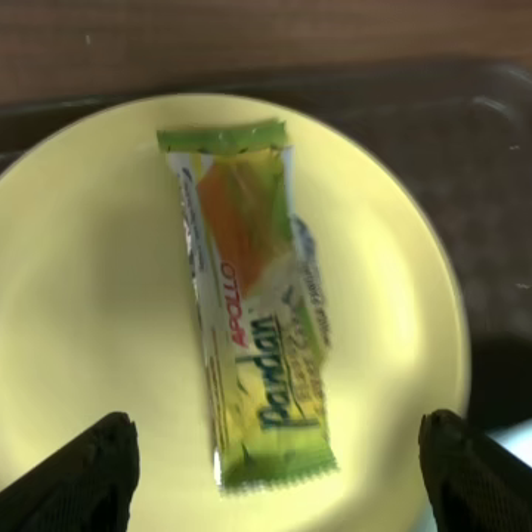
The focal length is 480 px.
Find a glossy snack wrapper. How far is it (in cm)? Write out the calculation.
Location: (250, 244)
Endpoints: (225, 129), (286, 480)
Apparent size = √((286 − 225)² + (480 − 129)²) = 356 px
Real size ≈ 13.0 cm
Distance from the camera = focal length × real size / apparent size = 480 × 13.0 / 356 = 17.5 cm
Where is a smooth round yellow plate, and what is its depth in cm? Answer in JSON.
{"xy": [59, 340], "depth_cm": 17.2}
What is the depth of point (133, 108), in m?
0.179
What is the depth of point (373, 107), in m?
0.222
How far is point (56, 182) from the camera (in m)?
0.174
